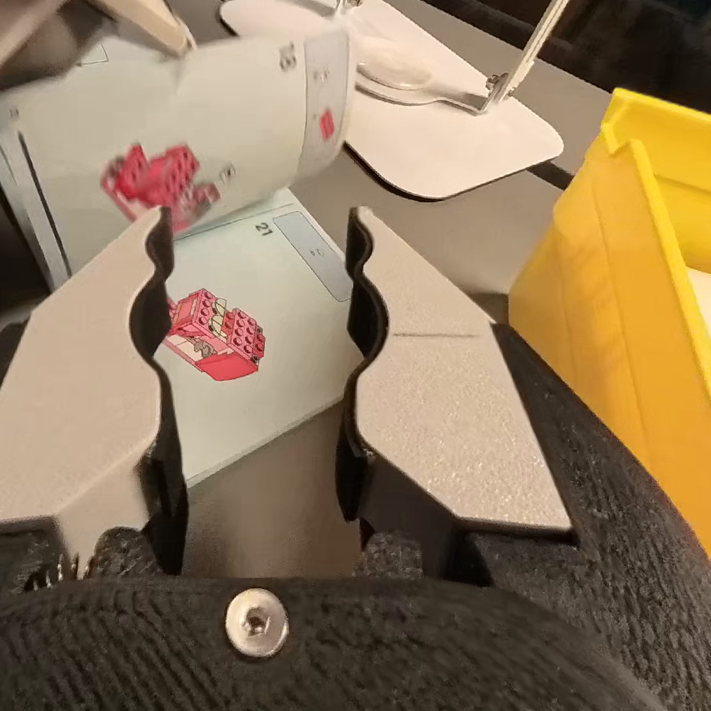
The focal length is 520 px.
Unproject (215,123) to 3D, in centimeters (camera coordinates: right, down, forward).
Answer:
(-4.5, -7.5, 15.2)

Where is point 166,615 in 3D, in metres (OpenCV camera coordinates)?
(-0.019, 0.024, 0.054)

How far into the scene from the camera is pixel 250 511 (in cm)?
17.5

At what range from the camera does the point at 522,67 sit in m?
0.32

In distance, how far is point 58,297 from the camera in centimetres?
9.0

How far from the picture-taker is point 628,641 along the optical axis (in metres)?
0.06

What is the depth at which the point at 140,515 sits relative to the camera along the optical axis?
7.3cm

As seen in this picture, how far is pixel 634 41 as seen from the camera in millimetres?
2602

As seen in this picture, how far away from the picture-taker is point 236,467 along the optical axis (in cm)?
18.0

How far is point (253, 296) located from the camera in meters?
0.21

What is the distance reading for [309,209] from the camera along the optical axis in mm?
255

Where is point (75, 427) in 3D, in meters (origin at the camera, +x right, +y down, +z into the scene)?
(-0.040, 0.010, 0.071)
